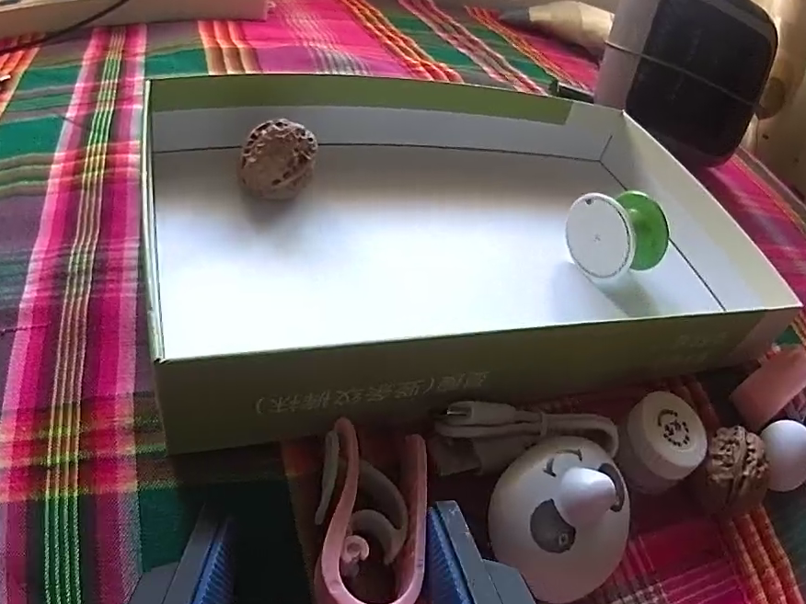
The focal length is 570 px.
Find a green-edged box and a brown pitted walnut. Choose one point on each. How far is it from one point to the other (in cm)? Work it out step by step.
Green-edged box: pixel (417, 281), depth ≈ 18.7 cm
Brown pitted walnut: pixel (279, 153), depth ≈ 18.5 cm
Gap across the image ≈ 6.5 cm
Depth gap = 18.7 - 18.5 = 0.2 cm
Straight-line distance = √(gap across the image² + depth gap²) = √(6.5² + 0.2²) = 6.5 cm
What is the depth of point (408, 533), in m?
0.13
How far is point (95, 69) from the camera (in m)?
0.28
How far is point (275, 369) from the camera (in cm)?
11.8
